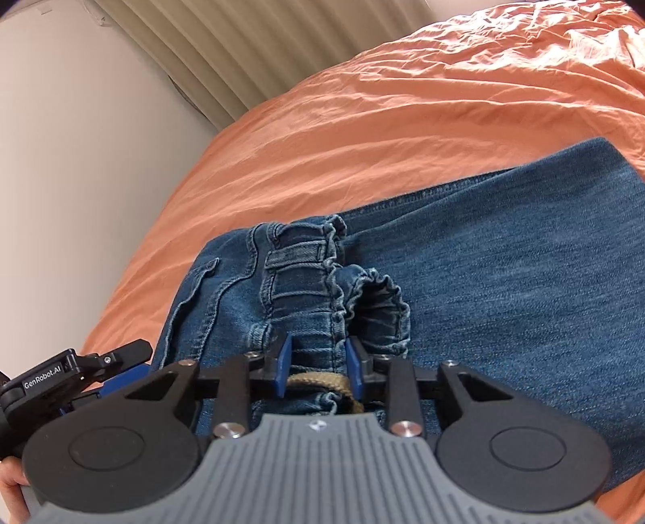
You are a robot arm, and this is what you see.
What's the z-distance of the point at <120, 95> from the camera, in inches?
=> 43.6 in
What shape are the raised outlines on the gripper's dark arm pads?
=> Oval
I'd like the distance from the camera to the tan drawstring at <318, 381>. Report lengths in inches.
=> 4.8 in
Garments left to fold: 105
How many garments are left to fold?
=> 105 garments
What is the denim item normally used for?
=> Wearing on the legs
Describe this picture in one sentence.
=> A robotic or hand-held gripper with dark arms is positioned at the waist of a pair of folded blue denim pants lying on wrinkled orange fabric.
